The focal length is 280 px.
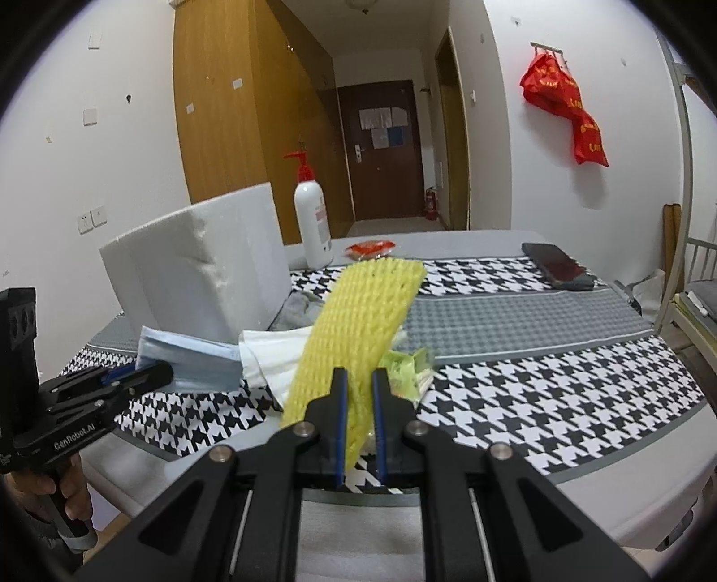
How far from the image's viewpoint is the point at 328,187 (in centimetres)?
255.8

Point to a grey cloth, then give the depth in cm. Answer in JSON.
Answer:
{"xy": [300, 309], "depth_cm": 29.6}

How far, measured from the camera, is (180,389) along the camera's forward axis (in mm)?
167

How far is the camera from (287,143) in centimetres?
152.8

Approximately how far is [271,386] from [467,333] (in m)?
0.186

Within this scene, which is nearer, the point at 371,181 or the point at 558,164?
the point at 558,164

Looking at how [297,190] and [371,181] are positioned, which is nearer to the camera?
[297,190]

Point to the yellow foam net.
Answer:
(359, 327)

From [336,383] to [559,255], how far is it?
43.4 cm

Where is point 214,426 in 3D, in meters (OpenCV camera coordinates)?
(-0.119, 0.100, 0.187)

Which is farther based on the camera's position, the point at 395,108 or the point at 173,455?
the point at 395,108

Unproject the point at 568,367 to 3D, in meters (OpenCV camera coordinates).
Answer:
(0.185, 0.056, 0.186)

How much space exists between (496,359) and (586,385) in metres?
0.090

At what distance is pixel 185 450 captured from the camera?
16.4 centimetres

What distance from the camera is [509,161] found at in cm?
103.4

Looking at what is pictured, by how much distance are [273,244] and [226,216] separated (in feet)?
0.347

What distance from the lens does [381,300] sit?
130mm

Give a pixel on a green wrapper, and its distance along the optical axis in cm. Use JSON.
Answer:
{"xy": [408, 367], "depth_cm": 18.8}

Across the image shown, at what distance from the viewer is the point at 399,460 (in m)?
0.067

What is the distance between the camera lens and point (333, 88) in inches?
106.88
